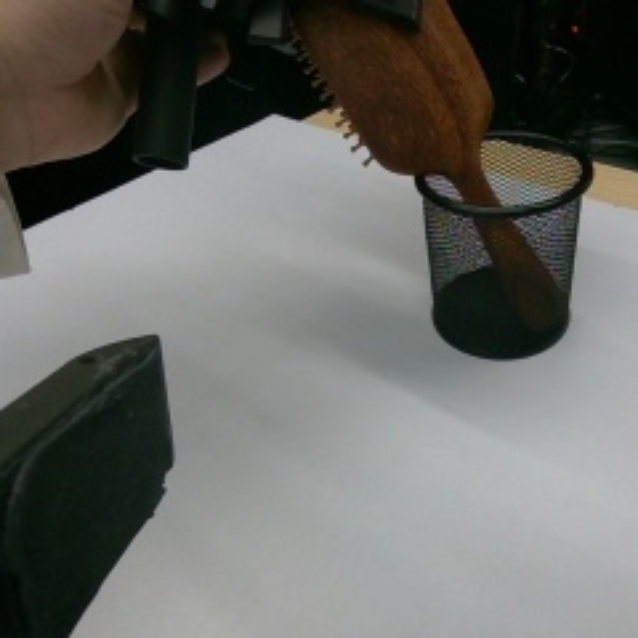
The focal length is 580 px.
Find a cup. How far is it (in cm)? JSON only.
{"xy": [498, 245], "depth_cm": 27.9}
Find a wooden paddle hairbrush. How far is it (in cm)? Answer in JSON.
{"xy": [400, 73], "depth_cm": 26.9}
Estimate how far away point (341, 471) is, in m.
0.281
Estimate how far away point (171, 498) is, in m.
0.277
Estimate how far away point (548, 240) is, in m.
0.281
